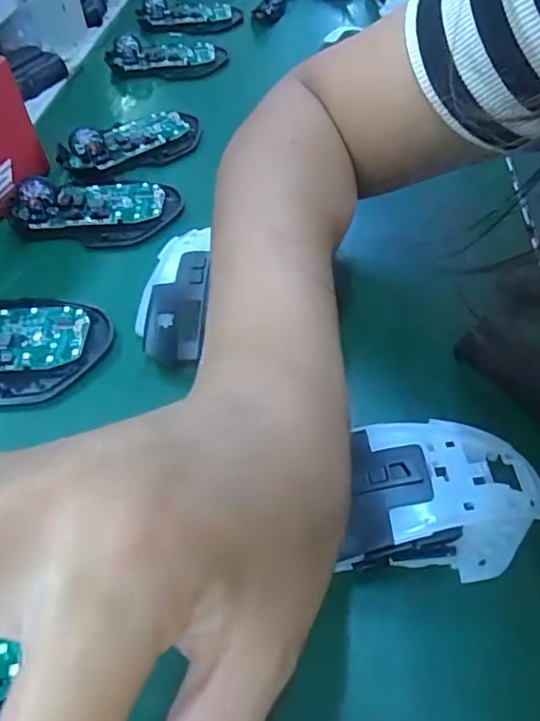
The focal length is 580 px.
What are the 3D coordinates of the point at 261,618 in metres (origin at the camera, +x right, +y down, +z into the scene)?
(-0.001, 0.056, 0.134)

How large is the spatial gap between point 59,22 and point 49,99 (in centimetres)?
10.1

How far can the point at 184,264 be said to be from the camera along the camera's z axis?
33.5 centimetres

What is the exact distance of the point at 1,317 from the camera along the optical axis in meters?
0.353

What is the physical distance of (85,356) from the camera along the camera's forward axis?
33.4cm

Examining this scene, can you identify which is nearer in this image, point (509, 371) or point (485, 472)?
point (485, 472)

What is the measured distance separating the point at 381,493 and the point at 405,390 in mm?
107

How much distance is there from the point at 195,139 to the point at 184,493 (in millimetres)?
412

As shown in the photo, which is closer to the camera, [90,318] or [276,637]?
[276,637]

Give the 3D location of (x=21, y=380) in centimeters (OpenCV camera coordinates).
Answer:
(-13.4, 1.0, 33.0)

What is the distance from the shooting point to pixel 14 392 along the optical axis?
0.326 meters

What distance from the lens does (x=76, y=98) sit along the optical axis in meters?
0.565

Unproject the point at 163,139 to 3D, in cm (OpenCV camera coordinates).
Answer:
(-8.7, -18.2, 47.2)

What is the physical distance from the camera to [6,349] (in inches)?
13.18

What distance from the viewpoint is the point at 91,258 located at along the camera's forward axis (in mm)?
400

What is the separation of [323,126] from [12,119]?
0.251 meters

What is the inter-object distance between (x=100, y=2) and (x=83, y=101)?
19.6cm

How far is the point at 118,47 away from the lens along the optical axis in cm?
56.1

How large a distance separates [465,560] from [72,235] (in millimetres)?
317

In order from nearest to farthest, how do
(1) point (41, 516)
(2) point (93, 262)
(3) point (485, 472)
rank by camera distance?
(1) point (41, 516) < (3) point (485, 472) < (2) point (93, 262)

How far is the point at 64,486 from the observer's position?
4.81 inches

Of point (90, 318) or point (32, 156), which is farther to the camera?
point (32, 156)

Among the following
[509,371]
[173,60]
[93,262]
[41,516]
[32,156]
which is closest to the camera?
[41,516]
